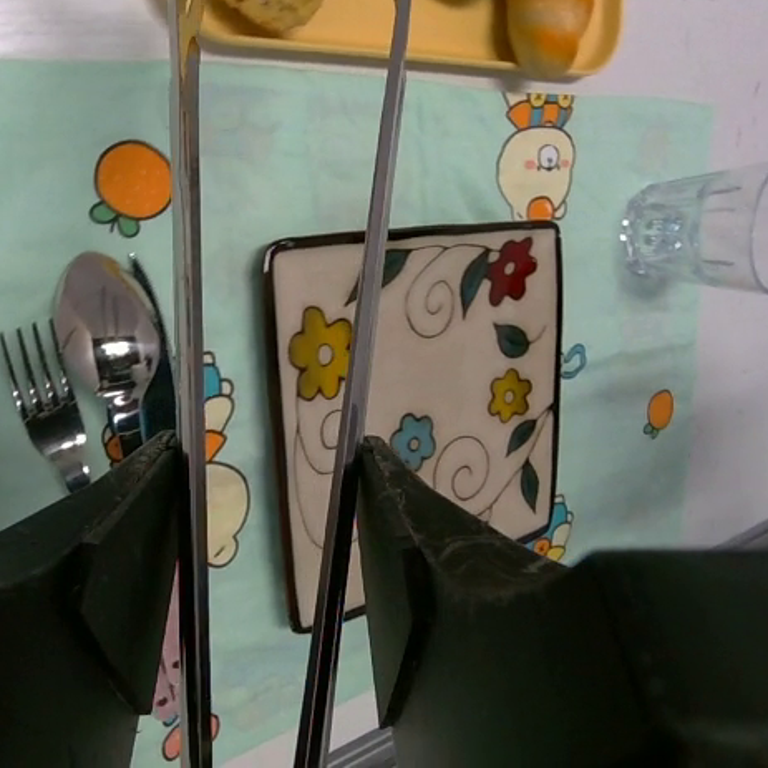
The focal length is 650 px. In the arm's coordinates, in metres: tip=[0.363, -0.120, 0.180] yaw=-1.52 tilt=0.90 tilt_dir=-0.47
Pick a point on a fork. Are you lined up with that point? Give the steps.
Fork: at (48, 410)
Spot straight below the gripper: (91, 371)
Error right in the picture ≈ -0.018 m
Error up in the picture ≈ -0.016 m
Picture right, in the arm's axes = (cos(yaw), sin(yaw)) = (cos(-1.52), sin(-1.52)) = (0.051, -0.999)
Picture up, in the arm's axes = (-sin(yaw), cos(yaw)) = (0.999, 0.051)
Move = error right × picture right + error up × picture up = -0.018 × (0.051, -0.999) + (-0.016) × (0.999, 0.051) = (-0.017, 0.017) m
Target = tip + move = (0.363, -0.120) + (-0.017, 0.017) = (0.346, -0.103) m
Distance to move = √((-0.017)² + 0.017²) = 0.024 m
Lined up (within 0.02 m)? 0.024 ≥ 0.02, so no
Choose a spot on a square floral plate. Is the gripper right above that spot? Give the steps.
Square floral plate: at (465, 365)
Spot straight below the gripper: (91, 371)
Error right in the picture ≈ 0.222 m
Error up in the picture ≈ -0.011 m
Picture right, in the arm's axes = (cos(yaw), sin(yaw)) = (cos(-1.52), sin(-1.52)) = (0.051, -0.999)
Picture up, in the arm's axes = (-sin(yaw), cos(yaw)) = (0.999, 0.051)
Move = error right × picture right + error up × picture up = 0.222 × (0.051, -0.999) + (-0.011) × (0.999, 0.051) = (0.000, -0.222) m
Target = tip + move = (0.363, -0.120) + (0.000, -0.222) = (0.363, -0.342) m
Distance to move = √(0.000² + (-0.222)²) = 0.222 m
Lined up (within 0.02 m)? 0.222 ≥ 0.02, so no
